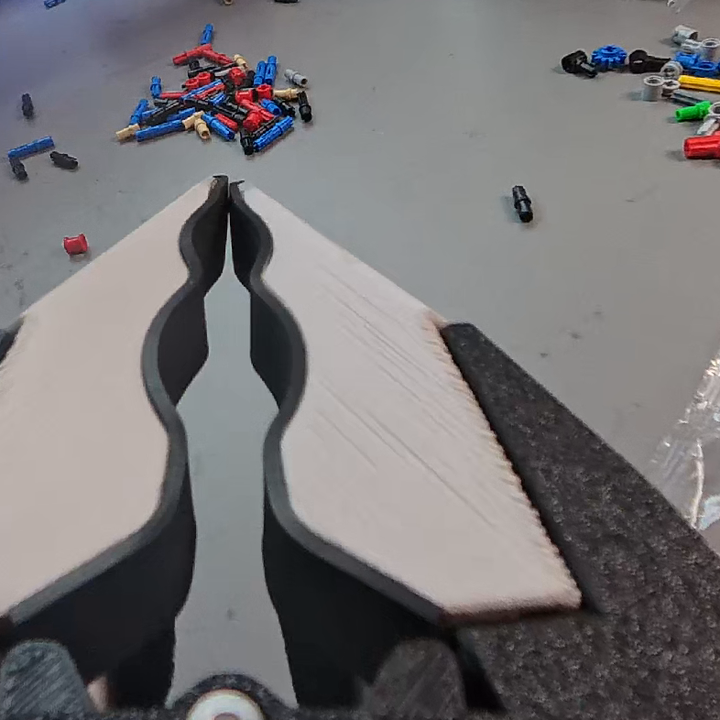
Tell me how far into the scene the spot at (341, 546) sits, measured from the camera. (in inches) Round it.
3 inches
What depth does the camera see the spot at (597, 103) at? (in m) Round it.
0.32 metres
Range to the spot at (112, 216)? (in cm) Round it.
30 centimetres
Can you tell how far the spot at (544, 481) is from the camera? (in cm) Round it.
8 centimetres
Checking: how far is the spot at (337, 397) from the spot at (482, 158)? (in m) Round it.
0.24 metres
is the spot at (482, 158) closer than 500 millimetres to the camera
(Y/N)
Y
